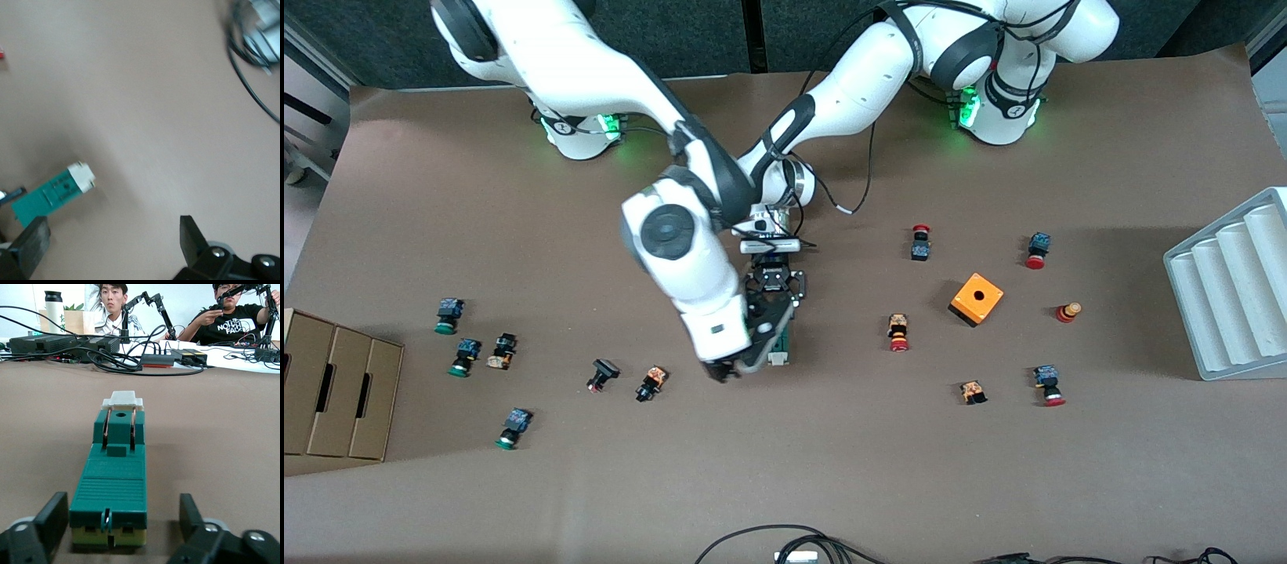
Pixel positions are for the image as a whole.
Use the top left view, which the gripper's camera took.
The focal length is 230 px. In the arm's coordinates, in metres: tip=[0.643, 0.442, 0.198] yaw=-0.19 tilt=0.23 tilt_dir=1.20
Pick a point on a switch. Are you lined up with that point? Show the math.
Switch: at (50, 195)
Spot straight below the gripper: (115, 191)
Gap right in the picture ≈ -0.097 m
Gap up in the picture ≈ -0.001 m
Picture right, in the arm's axes = (cos(yaw), sin(yaw)) = (cos(-0.19), sin(-0.19)) = (0.982, -0.189)
Picture up, in the arm's axes = (-sin(yaw), cos(yaw)) = (0.189, 0.982)
Move = gap right · picture right + gap up · picture up = -0.097 · (0.982, -0.189) + (-0.001) · (0.189, 0.982) = (-0.095, 0.017) m
Target = tip + move = (0.643, 0.442) + (-0.095, 0.017) = (0.548, 0.459) m
Length of the move = √((-0.095)² + 0.017²) = 0.097 m
Lined up (within 0.02 m)? 0.097 ≥ 0.02, so no
